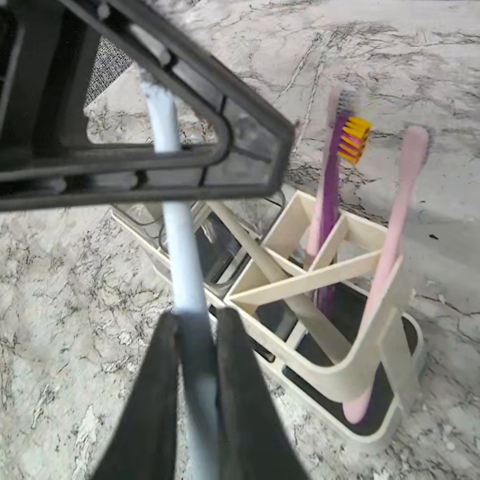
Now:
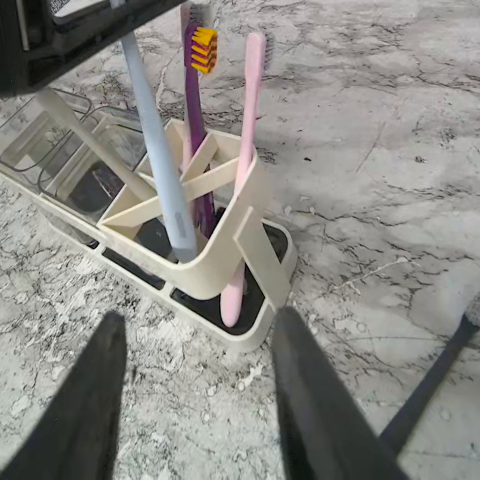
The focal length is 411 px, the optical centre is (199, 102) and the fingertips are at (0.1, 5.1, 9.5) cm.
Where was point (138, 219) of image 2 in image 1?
[264, 299]
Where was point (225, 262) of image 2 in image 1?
[365, 367]
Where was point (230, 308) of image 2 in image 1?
[355, 404]
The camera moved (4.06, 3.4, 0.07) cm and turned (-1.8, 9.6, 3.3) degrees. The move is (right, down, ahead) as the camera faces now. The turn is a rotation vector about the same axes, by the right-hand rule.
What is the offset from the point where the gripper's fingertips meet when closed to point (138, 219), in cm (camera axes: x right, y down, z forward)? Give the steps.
Match in image 1: (264, 299)
Lens distortion: small
Without the rotation = (264, 299) rotated by (1.8, -9.6, -3.3) degrees = (205, 279)
Shift in x = 205 - 138 = 67 px
Pixels from centre = 205 - 199 = 6 px
Depth = (focal length · move right - pixels from centre · move ahead) / shift = (411 · 4.06 - 6 · 0.07) / 67 = (1668.66 - 0.42) / 67 = 1668.24 / 67 = 24.9 cm
Right of the camera ≈ -3.7 cm
Down from the camera ≈ 6.6 cm
From the fingertips = (right, down, depth) - fingertips = (-3.7, 6.6, 24.9) - (0.1, 5.1, 9.5) = (-3.8, 1.5, 15.4) cm
Between the fingers? no
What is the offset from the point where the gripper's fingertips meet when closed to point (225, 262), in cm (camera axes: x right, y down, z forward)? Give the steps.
Match in image 1: (365, 367)
Lens distortion: small
Without the rotation = (365, 367) rotated by (1.8, -9.6, -3.3) degrees = (300, 328)
Shift in x = 300 - 225 = 75 px
Pixels from centre = 300 - 199 = 101 px
Depth = (focal length · move right - pixels from centre · move ahead) / shift = (411 · 4.06 - 101 · 0.07) / 75 = (1668.66 - 7.07) / 75 = 1661.59 / 75 = 22.2 cm
Right of the camera ≈ 1.4 cm
Down from the camera ≈ 8.0 cm
From the fingertips = (right, down, depth) - fingertips = (1.4, 8.0, 22.2) - (0.1, 5.1, 9.5) = (1.3, 2.9, 12.7) cm
Between the fingers? no
